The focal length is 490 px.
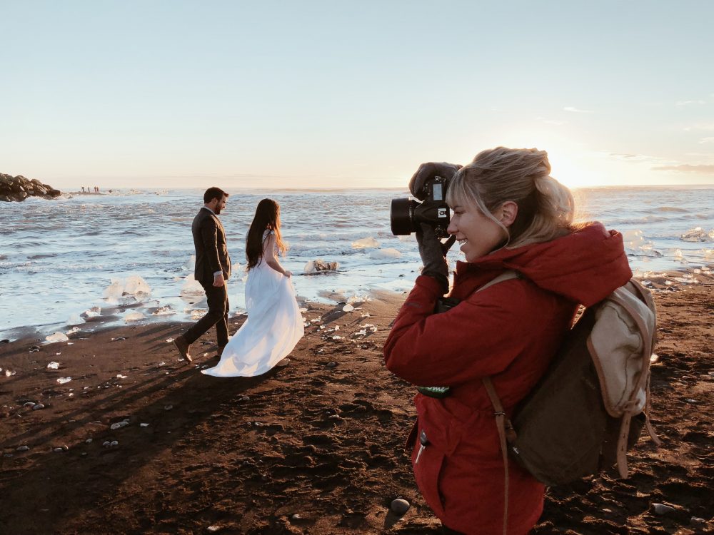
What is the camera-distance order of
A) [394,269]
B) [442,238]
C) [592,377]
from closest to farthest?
[592,377] → [442,238] → [394,269]

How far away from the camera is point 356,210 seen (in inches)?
1320

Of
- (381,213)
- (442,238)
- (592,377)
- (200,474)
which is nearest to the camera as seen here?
(592,377)

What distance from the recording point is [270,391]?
17.2 feet

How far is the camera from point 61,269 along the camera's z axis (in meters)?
13.0

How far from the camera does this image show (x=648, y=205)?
36312 millimetres

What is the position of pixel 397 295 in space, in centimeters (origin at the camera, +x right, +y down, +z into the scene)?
(79, 55, 953)

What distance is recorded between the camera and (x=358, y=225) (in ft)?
80.1

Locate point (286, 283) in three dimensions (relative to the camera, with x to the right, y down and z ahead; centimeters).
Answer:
(-87, 20, 604)

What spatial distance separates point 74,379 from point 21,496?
2320 millimetres

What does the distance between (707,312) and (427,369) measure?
7.99 meters

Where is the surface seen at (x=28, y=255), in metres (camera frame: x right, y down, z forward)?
(-10.26, -0.39, 15.20)

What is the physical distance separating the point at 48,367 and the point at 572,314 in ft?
20.9

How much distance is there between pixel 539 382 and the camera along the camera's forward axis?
4.88 ft

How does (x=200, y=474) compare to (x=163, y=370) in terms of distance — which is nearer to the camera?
(x=200, y=474)

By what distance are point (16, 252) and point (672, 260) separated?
773 inches

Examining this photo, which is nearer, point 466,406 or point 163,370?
point 466,406

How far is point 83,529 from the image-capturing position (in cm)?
316

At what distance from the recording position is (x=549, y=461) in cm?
145

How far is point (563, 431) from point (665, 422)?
3507 mm

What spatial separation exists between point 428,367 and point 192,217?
90.2ft

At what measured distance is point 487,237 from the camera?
149 centimetres
